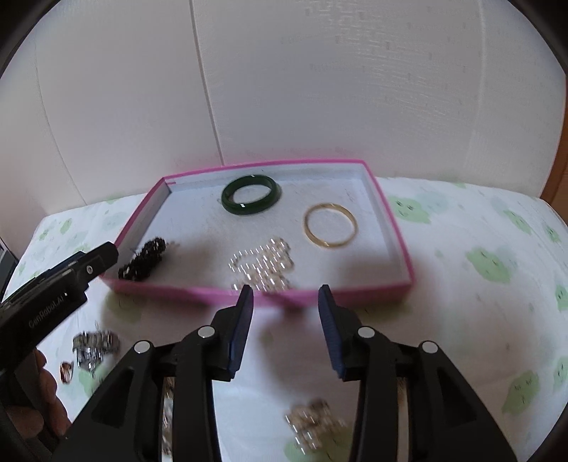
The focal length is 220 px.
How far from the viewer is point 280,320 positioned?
0.522ft

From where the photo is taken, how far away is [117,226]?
26.8cm

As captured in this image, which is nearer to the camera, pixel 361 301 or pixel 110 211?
pixel 361 301

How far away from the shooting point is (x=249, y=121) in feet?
0.825

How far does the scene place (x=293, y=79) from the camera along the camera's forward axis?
20.9 cm

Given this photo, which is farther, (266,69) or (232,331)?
(266,69)

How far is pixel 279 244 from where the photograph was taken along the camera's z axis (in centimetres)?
21.1

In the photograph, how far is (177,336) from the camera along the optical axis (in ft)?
0.501

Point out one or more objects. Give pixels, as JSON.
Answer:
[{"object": "cloud-print cloth", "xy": [479, 227]}]

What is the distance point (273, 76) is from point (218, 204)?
17.5cm

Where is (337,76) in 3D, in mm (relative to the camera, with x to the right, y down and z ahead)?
(63, -191, 201)

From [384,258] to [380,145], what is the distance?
0.168 m

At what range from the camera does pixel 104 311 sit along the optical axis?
0.551 ft

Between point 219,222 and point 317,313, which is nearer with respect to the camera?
point 317,313

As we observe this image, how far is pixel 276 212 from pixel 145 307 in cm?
17.5

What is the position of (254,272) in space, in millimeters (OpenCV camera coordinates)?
(-26, 30, 191)

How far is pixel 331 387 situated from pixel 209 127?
1.031 ft

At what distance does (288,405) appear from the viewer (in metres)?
0.114
